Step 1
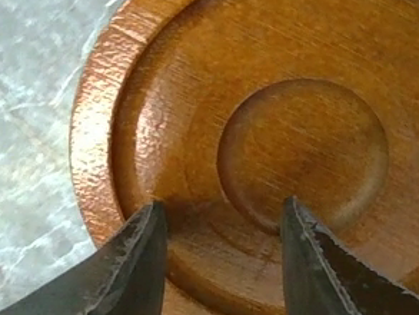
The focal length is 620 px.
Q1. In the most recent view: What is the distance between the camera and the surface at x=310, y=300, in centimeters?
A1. Around 9.5 cm.

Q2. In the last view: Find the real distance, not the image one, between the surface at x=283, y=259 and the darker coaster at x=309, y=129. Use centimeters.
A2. Around 3.1 cm.

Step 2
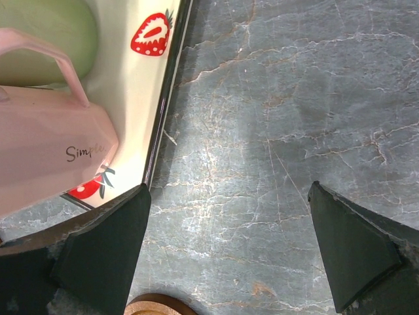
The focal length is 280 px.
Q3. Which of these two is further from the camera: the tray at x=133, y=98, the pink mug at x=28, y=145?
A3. The tray.

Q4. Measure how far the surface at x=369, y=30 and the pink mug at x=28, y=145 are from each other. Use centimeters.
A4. Around 20.8 cm.

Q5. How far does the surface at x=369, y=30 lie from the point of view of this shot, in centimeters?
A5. Around 16.1 cm.

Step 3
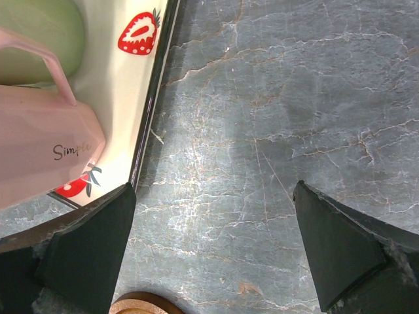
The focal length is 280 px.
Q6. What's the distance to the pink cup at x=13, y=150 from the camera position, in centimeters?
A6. Around 15.8 cm.

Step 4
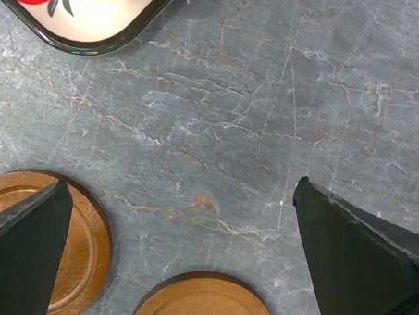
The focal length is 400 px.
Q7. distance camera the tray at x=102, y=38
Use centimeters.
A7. Around 24.9 cm.

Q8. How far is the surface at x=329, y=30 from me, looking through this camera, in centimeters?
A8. Around 27.1 cm.

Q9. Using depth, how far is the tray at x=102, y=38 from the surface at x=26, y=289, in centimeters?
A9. Around 18.2 cm.

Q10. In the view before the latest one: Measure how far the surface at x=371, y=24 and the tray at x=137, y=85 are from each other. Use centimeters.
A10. Around 16.4 cm.

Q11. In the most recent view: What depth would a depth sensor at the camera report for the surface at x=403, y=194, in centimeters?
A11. Around 29.3 cm.

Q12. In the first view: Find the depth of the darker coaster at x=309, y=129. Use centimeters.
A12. Around 14.4 cm.

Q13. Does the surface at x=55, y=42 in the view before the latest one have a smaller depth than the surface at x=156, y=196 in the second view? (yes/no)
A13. Yes.

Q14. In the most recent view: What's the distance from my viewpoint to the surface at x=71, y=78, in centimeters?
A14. Around 25.9 cm.

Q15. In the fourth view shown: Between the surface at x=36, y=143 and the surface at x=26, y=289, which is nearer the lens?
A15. The surface at x=26, y=289.

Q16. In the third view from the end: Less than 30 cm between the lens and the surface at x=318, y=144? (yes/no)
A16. Yes.

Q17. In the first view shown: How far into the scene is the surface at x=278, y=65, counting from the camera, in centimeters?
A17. Around 13.8 cm.

